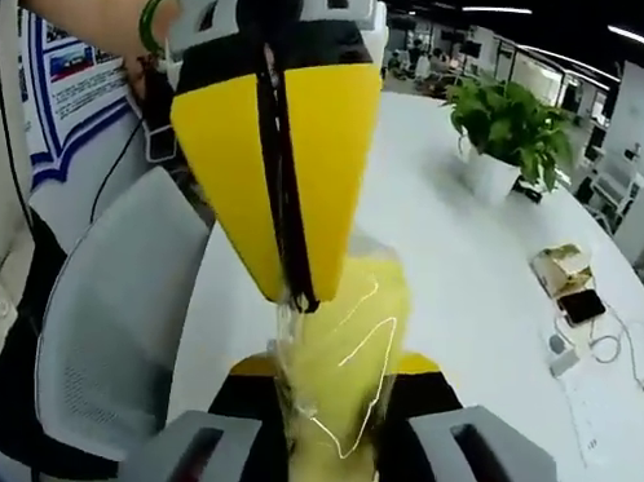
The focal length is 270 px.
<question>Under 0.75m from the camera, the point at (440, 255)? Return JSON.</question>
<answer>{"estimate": true}</answer>
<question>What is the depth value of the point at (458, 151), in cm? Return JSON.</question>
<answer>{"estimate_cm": 86.7}</answer>
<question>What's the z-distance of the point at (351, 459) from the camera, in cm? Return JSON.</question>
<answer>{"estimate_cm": 6.8}</answer>
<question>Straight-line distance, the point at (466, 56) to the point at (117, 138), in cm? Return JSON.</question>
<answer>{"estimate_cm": 592.8}</answer>
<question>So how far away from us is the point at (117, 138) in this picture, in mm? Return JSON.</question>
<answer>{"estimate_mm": 1482}</answer>
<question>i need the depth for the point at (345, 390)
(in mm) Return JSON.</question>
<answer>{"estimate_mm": 74}</answer>
